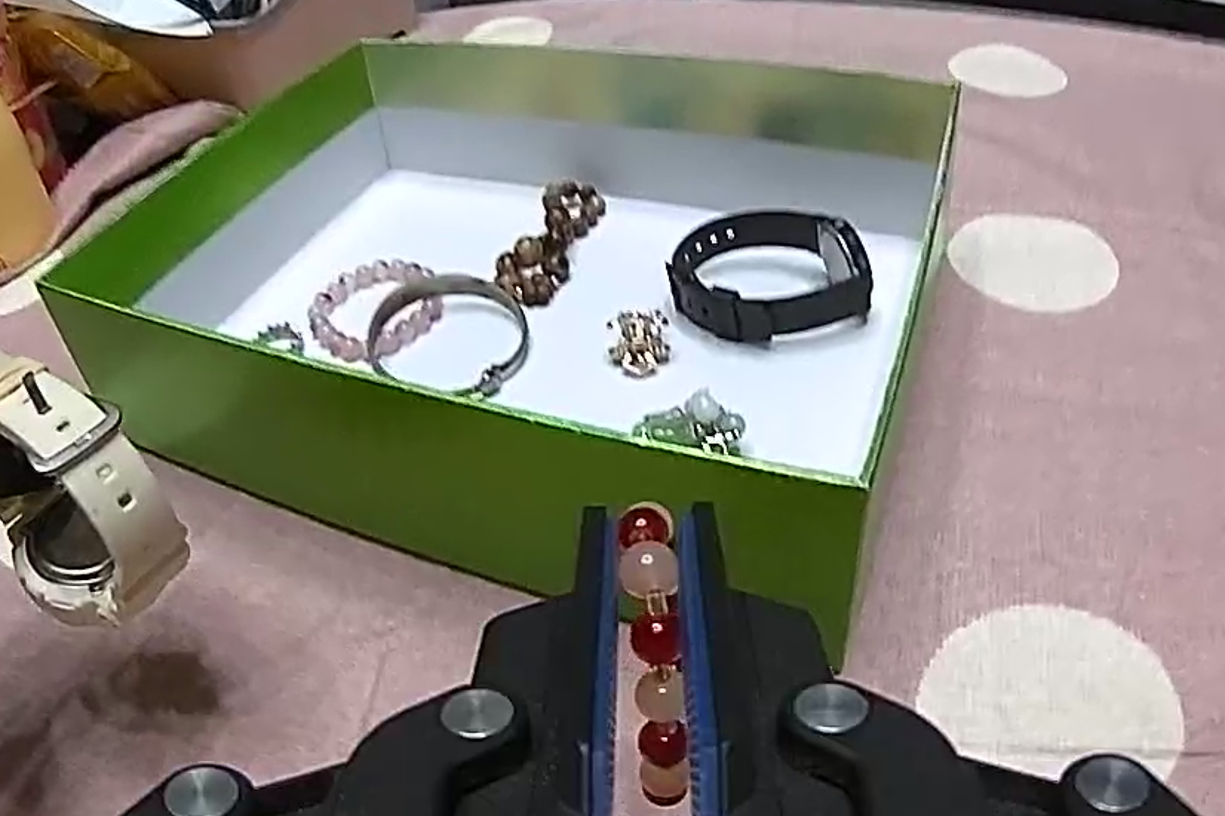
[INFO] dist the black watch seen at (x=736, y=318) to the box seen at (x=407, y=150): 8 inches
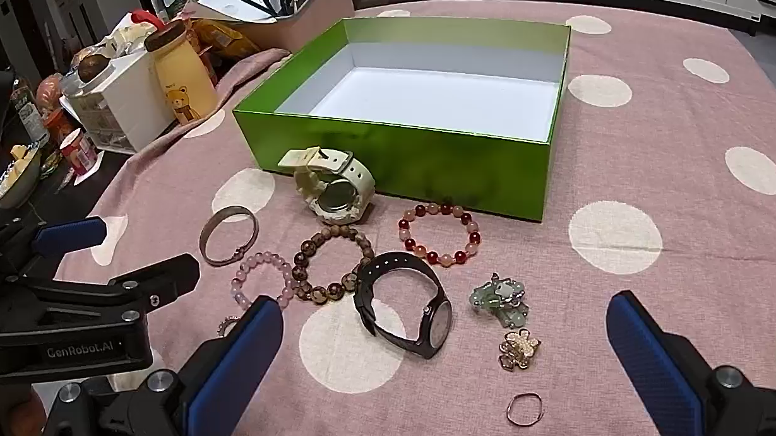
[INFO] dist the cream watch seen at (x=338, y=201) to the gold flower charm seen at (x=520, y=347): 7 inches
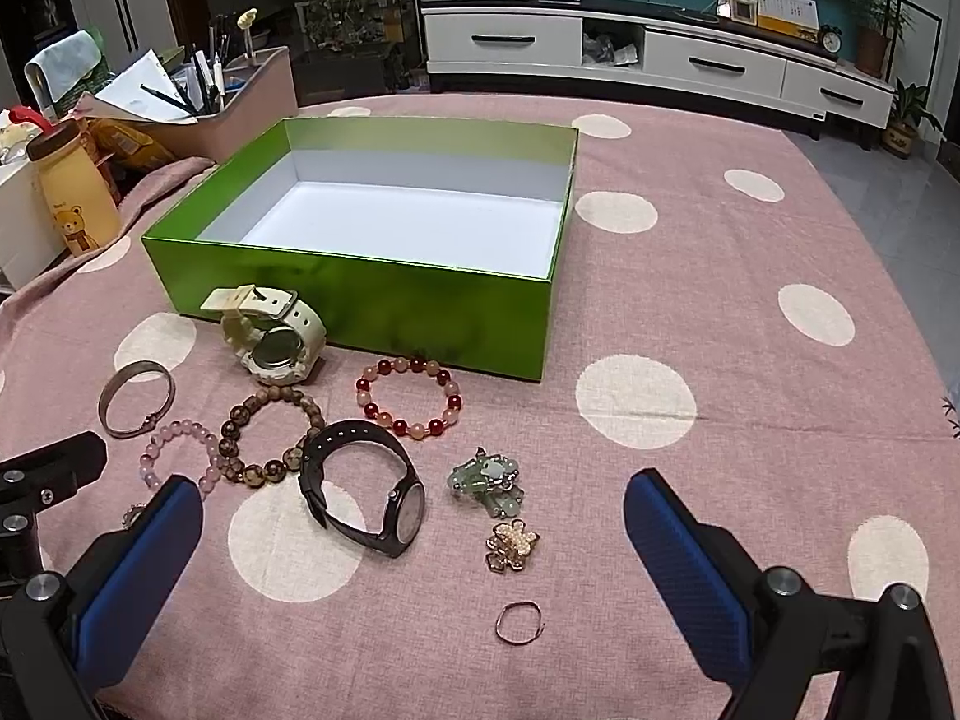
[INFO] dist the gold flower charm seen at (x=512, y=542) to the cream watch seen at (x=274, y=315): 7 inches
